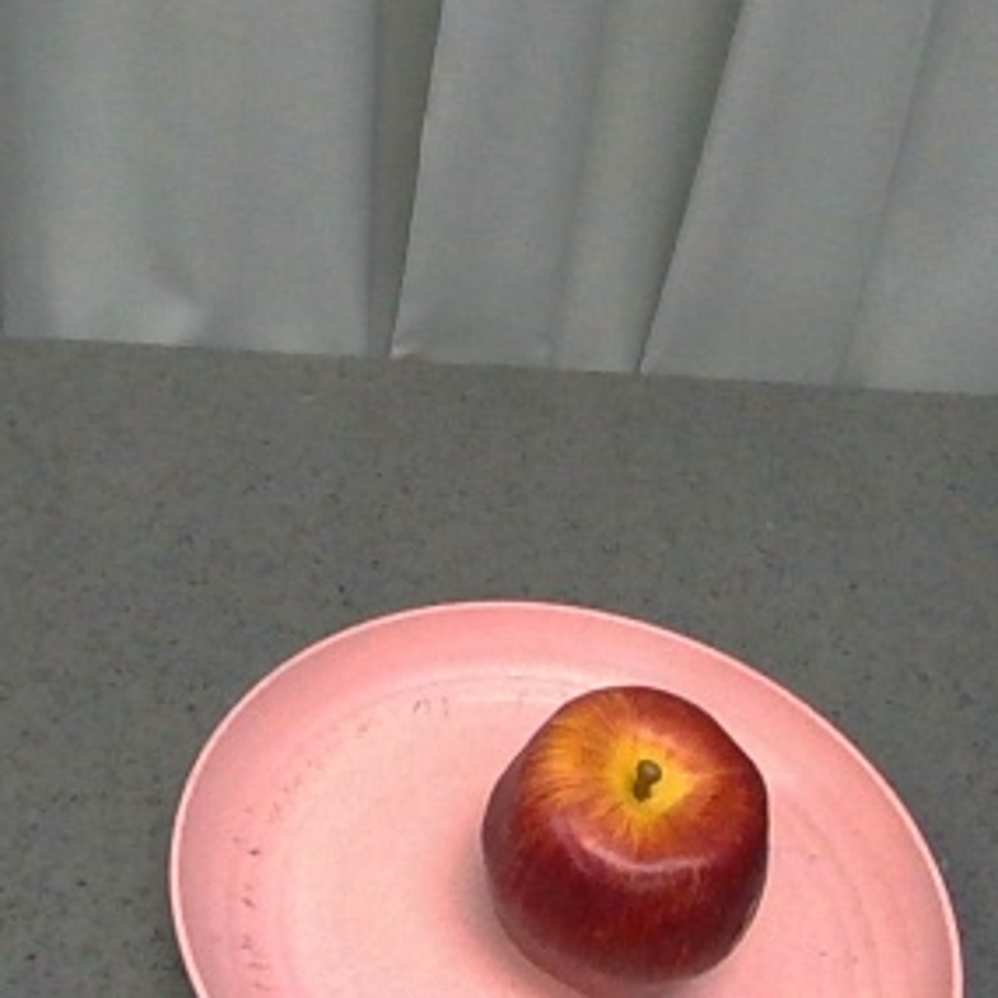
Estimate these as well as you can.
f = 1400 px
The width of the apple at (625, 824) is 3.2 in.
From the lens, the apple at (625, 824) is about 14.4 in away.
